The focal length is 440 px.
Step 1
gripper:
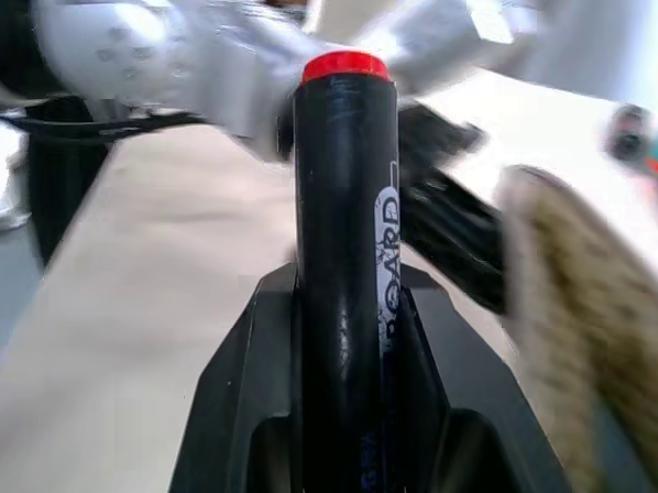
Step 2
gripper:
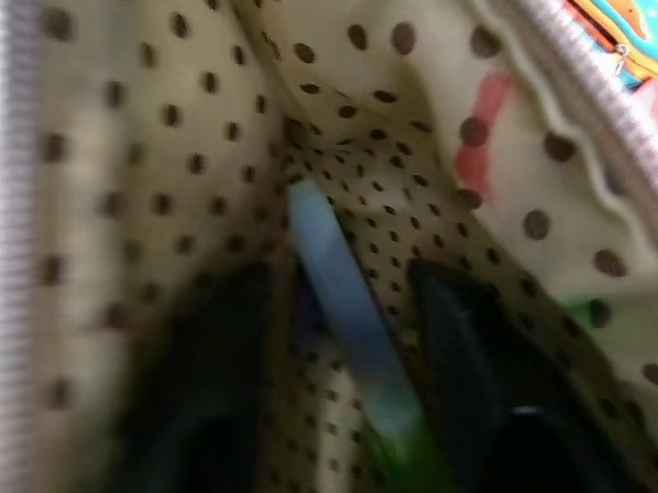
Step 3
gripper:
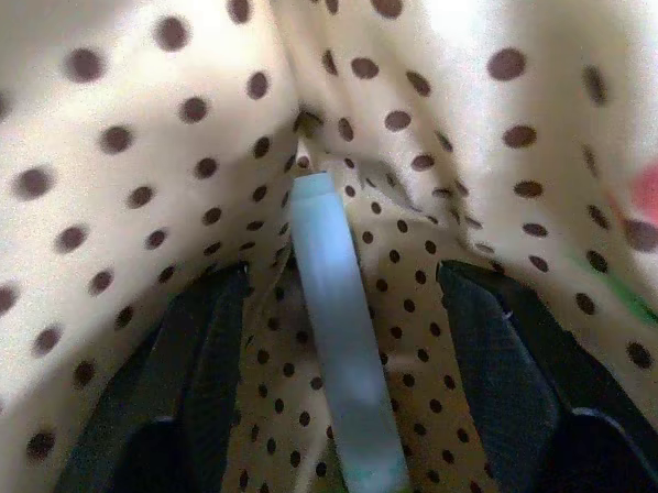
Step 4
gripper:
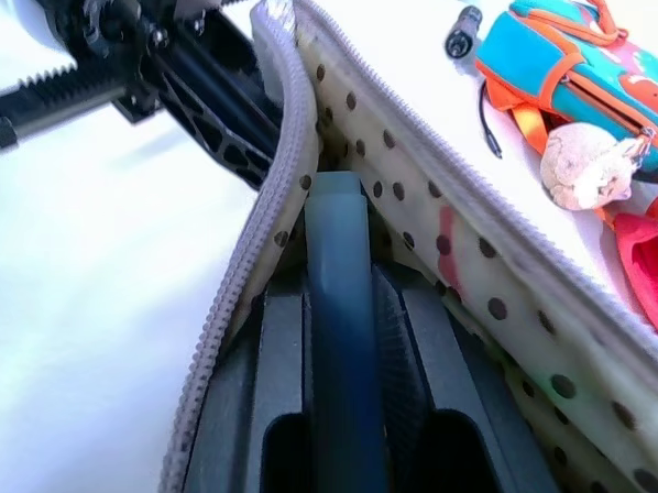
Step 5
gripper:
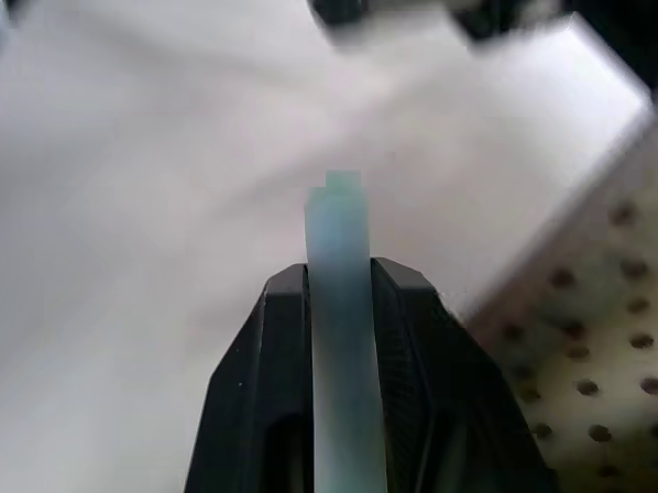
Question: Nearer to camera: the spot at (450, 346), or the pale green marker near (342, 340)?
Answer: The spot at (450, 346).

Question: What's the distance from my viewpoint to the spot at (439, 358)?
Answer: 2.5 inches.

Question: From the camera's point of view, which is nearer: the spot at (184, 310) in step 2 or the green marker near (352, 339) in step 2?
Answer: The spot at (184, 310) in step 2.

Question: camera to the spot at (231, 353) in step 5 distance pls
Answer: 2.6 inches.

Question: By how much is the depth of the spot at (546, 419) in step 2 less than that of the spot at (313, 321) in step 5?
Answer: 1.2 inches.

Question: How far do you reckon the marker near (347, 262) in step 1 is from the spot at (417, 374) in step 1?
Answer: 0.8 inches.

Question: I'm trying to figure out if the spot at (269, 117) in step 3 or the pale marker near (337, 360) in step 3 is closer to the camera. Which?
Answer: The spot at (269, 117) in step 3.

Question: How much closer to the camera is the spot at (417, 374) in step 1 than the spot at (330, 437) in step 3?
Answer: 2.6 inches.

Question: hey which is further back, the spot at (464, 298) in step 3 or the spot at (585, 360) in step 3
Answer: The spot at (464, 298) in step 3.

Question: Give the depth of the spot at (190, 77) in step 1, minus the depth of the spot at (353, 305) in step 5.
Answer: 3.9 inches.

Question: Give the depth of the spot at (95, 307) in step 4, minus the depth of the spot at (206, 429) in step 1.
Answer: 4.4 inches.

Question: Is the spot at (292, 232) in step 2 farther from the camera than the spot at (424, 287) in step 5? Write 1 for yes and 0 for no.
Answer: 1

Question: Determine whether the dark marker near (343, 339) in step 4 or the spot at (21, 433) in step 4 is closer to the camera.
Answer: The dark marker near (343, 339) in step 4.

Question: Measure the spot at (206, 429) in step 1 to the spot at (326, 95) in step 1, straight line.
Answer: 2.3 inches.

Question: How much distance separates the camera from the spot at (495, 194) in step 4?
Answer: 2.9 inches.

